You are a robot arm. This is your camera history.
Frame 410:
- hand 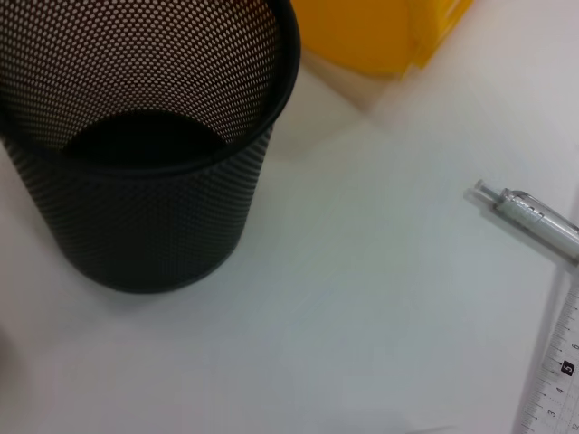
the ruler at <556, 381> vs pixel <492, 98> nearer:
The ruler at <556, 381>
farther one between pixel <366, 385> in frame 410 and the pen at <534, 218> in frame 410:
The pen at <534, 218> in frame 410
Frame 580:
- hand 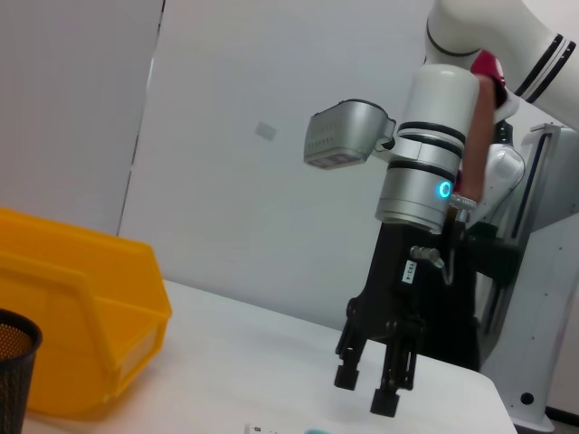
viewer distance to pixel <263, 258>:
85.7 centimeters
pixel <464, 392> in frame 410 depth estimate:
22.6 centimeters
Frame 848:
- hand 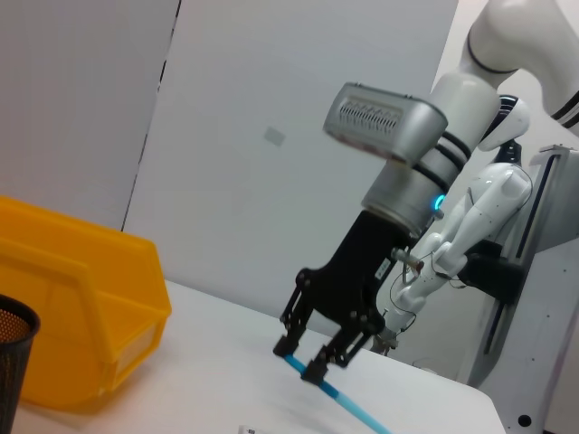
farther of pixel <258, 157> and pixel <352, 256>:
Pixel <258, 157>
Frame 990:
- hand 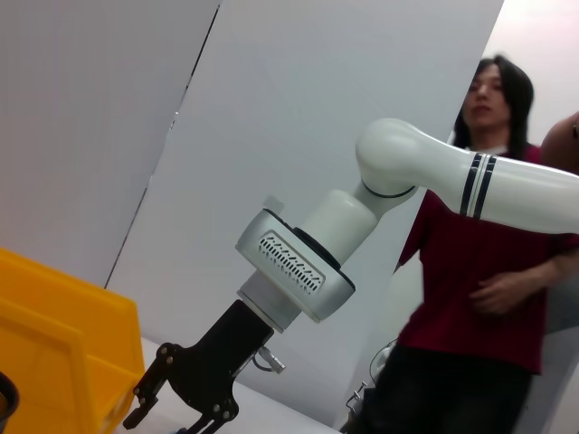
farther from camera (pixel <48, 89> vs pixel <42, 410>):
Pixel <48, 89>
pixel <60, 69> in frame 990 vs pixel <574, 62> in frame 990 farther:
Pixel <574, 62> in frame 990
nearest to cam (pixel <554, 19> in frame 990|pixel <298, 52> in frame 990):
Pixel <298, 52> in frame 990
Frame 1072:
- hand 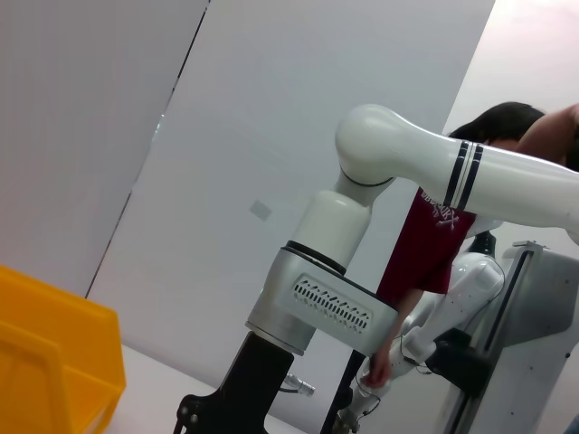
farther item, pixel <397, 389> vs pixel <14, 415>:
Pixel <397, 389>
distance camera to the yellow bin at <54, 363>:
37.2 centimeters
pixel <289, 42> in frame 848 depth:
83.6 centimeters
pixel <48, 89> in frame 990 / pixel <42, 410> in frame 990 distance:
60.9 centimeters
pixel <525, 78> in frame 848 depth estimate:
253.8 centimeters
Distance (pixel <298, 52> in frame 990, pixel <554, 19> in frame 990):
228.6 centimeters
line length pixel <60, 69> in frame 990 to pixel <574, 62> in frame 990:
249.4 centimeters
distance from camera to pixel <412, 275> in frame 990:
254.0 centimeters
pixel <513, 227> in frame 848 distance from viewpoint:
192.8 centimeters
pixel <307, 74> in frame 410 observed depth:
27.9 centimeters
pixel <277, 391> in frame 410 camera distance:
21.4 centimeters
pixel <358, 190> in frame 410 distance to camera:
25.6 centimeters
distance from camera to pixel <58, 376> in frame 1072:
37.3 centimeters
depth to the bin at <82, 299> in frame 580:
41.1 centimeters
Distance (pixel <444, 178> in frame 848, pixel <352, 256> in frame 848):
11.2 centimeters
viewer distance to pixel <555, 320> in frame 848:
190.1 centimeters
